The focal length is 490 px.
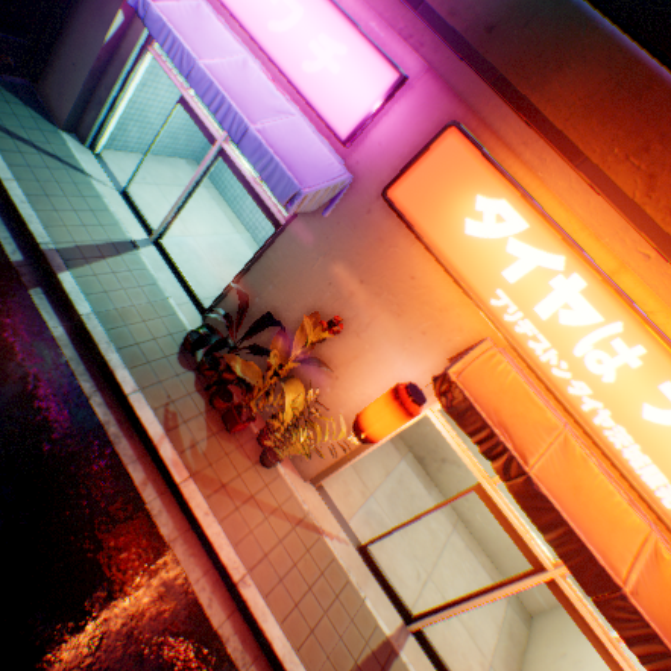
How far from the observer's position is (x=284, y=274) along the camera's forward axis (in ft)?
24.0

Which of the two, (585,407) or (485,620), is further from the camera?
(485,620)

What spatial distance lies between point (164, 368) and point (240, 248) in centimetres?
417

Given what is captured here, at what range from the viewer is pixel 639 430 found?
5.41 metres

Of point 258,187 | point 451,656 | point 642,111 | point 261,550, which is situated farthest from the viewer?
point 451,656

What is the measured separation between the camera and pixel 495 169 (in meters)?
5.41

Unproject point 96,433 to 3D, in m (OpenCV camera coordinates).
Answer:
(-3.10, 1.24, 6.22)

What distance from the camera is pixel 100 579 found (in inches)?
212

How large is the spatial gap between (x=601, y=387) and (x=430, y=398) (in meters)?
2.02

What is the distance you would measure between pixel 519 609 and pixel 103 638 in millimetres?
7673

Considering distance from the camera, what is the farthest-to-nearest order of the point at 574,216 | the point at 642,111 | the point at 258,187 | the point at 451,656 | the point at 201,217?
the point at 201,217, the point at 451,656, the point at 258,187, the point at 574,216, the point at 642,111

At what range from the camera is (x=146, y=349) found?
23.8 feet

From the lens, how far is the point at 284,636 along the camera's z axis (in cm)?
630

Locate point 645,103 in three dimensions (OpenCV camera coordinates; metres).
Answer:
(2.91, -2.20, 4.60)

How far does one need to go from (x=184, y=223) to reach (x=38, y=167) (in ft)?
9.31

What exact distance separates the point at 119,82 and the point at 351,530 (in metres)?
8.71

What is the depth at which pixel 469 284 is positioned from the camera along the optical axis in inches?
231

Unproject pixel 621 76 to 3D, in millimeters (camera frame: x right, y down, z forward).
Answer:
(2730, -2494, 4629)

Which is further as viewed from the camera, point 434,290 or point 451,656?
point 451,656

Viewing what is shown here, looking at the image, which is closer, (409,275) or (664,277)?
(664,277)

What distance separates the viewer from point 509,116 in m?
5.14

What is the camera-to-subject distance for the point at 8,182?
716 centimetres

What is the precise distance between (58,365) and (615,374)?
6.70 metres
